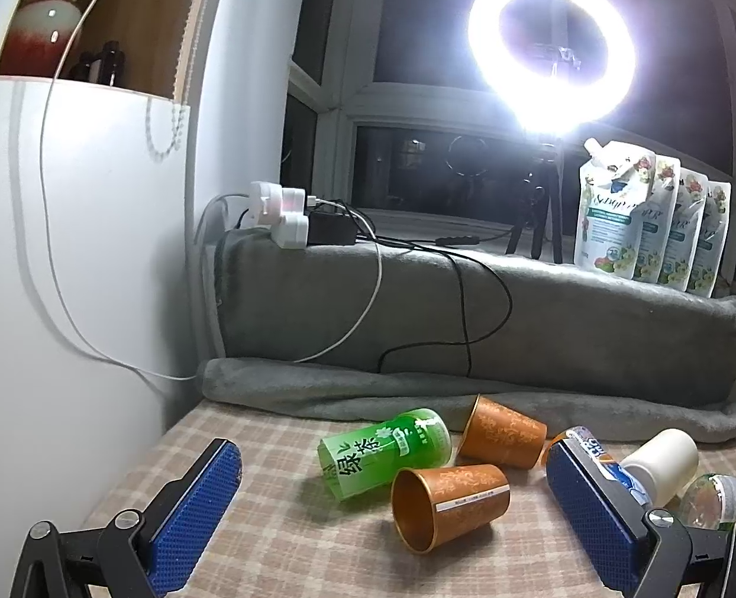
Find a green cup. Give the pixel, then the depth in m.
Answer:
(383, 459), 0.289 m

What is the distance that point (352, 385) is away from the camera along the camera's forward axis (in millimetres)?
417

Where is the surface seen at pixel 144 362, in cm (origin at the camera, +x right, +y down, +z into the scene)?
(-27.9, 7.1, 38.5)

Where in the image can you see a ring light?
(549,48)

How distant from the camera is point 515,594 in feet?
0.620

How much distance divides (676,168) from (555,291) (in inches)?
13.39

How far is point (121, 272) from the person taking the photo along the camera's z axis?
1.116ft

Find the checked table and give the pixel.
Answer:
(296, 586)

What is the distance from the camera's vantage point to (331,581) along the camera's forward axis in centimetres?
20.7

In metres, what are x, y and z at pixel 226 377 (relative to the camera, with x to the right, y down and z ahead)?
(-0.176, 0.092, 0.419)

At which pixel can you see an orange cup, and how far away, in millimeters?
[449,504], 226 millimeters

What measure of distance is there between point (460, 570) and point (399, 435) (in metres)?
0.132

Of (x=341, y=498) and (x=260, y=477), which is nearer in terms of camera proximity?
(x=341, y=498)

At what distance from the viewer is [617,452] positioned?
343mm

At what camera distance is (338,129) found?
1065 mm

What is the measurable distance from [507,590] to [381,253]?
1.189ft

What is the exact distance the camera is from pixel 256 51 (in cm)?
51.3

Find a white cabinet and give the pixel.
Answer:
[47,299]

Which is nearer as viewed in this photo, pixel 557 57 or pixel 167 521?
pixel 167 521

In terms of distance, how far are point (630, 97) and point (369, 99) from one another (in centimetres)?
91.0

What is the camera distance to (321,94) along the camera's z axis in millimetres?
924
